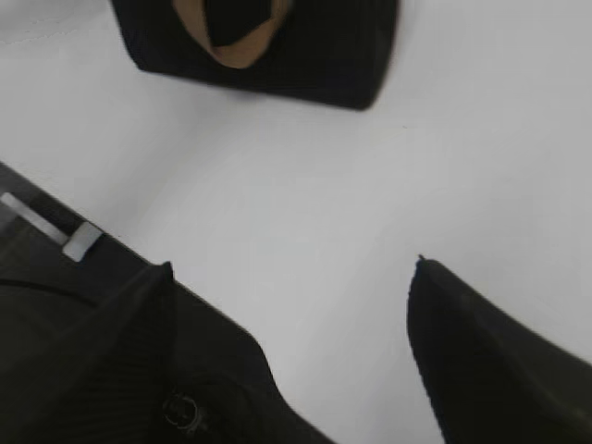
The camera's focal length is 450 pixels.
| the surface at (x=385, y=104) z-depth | 43.3 centimetres. |
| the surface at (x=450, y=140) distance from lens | 41.1 centimetres. |
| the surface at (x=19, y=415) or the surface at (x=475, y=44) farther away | The surface at (x=475, y=44). |
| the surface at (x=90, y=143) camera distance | 43.5 centimetres. |
